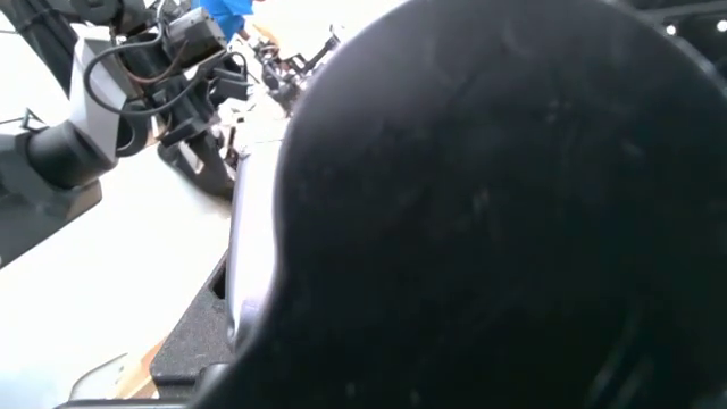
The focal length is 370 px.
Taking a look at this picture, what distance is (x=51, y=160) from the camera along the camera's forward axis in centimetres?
46.6

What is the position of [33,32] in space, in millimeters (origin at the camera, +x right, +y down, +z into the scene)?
(-382, -198, 430)

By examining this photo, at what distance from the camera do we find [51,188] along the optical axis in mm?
474

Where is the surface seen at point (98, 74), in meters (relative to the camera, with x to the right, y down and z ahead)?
(-0.301, -0.146, 0.420)

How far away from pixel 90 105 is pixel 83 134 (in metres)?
0.051

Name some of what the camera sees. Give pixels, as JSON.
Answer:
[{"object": "dark rounded housing", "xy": [489, 205]}]

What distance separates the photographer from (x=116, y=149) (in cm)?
46.9

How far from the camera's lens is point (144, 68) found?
43.6 centimetres

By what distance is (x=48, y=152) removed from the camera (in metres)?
0.464

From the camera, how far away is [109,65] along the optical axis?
42.4cm

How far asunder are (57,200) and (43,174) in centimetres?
3.7

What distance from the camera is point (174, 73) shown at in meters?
0.449

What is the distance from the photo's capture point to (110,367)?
1263 millimetres

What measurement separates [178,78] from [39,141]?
198 millimetres

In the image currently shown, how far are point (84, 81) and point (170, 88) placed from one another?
0.283 feet
